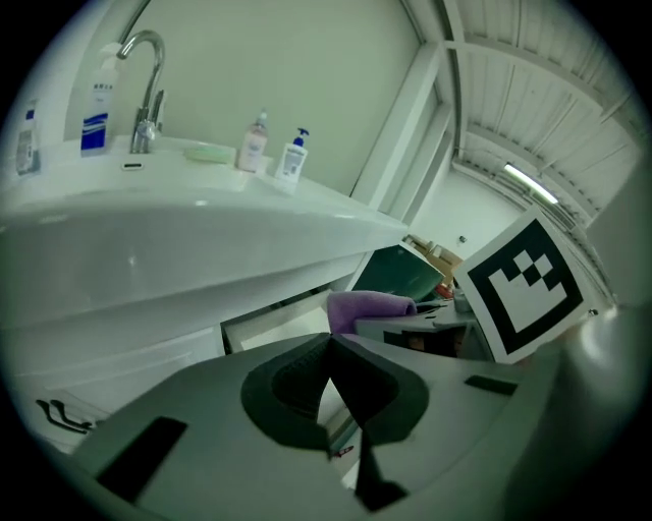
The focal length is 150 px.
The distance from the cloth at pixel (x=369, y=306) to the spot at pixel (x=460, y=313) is 0.094 m.
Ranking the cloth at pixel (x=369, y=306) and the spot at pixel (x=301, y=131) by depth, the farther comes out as the spot at pixel (x=301, y=131).
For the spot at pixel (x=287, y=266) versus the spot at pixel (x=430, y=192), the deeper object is the spot at pixel (x=430, y=192).
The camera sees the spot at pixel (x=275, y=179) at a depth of 0.390 m.
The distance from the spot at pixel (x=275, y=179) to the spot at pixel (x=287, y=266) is 0.384 m.
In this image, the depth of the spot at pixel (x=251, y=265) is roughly 0.082 m.
